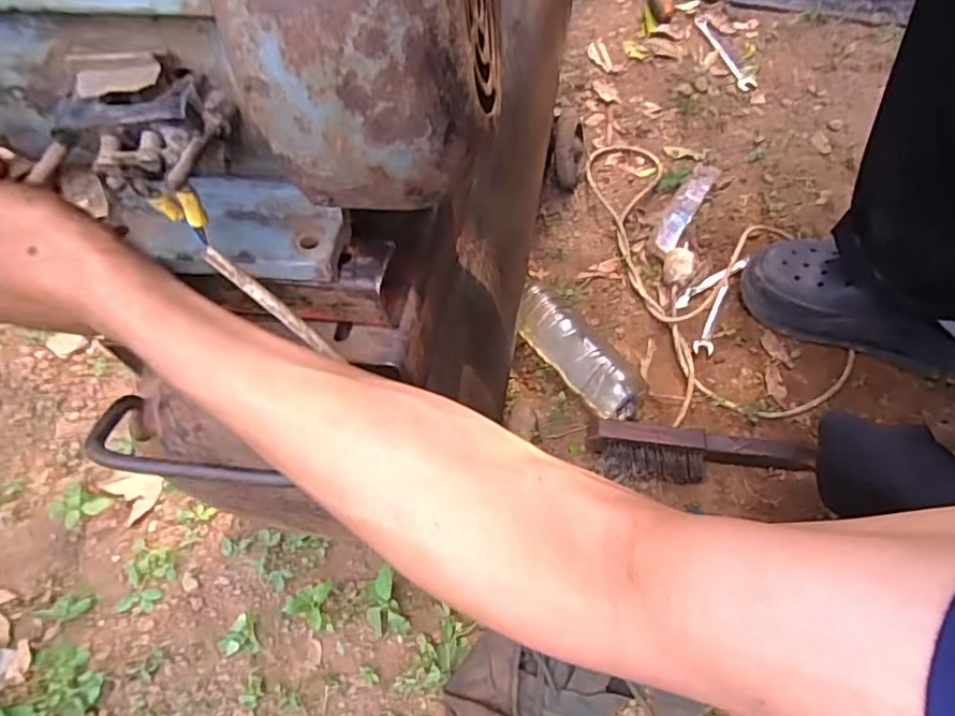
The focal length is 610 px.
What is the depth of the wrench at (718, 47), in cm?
97.5
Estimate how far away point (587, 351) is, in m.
0.63
